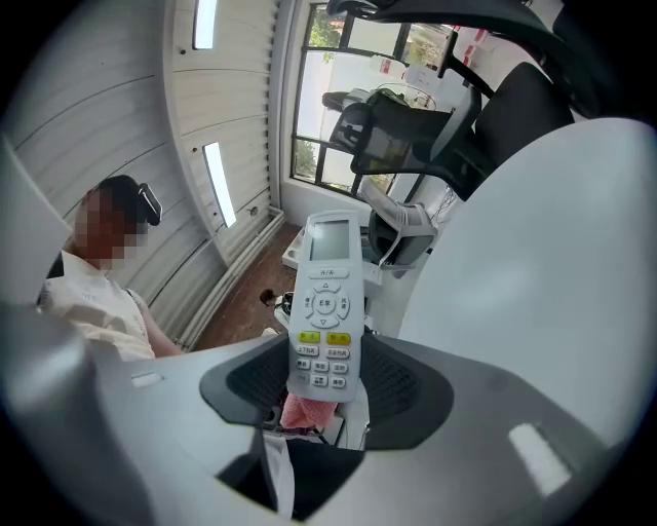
Of the two, the surface at (310, 194) and the surface at (220, 178), the farther is the surface at (310, 194).
The z-distance from the camera to the surface at (346, 357) is eight centimetres.
Between the surface at (346, 357) and the white remote control located at (323, 309), the distance is three centimetres.
Of the surface at (258, 192) and the white remote control located at (323, 309), the shallower in depth is the white remote control located at (323, 309).
Going straight from the surface at (327, 363) to the surface at (210, 247) covers three hundred twenty-six centimetres.
